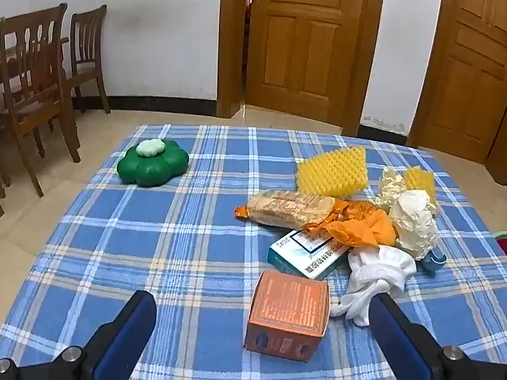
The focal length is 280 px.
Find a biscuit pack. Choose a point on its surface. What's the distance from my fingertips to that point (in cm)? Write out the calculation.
Where the fingertips would meet: pixel (263, 289), depth ≈ 13.1 cm
Biscuit pack: pixel (291, 208), depth ≈ 26.6 cm
Forward = object depth - fingertip depth = 26.6 - 13.1 = 13.5 cm
Right of the fingertips ≈ 2.6 cm
Down from the fingertips ≈ -4.2 cm
Total distance = √(forward² + right² + down²) = √(13.5² + 2.6² + (-4.2)²) = 14.4 cm
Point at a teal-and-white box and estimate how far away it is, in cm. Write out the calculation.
Pixel: (305, 254)
Edge pixels: (270, 246), (339, 263)
Size in pixels = √((339 - 270)² + (263 - 246)²) = 71 px
Actual size ≈ 6.2 cm
Depth = focal length · actual size / size in pixels = 280 · 6.2 / 71 = 24.5 cm
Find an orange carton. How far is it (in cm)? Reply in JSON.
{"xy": [288, 321], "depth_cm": 16.5}
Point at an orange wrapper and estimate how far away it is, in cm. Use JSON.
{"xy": [360, 227], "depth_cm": 23.9}
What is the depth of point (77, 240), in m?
0.255
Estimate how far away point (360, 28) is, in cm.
145.2
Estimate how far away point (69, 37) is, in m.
1.618
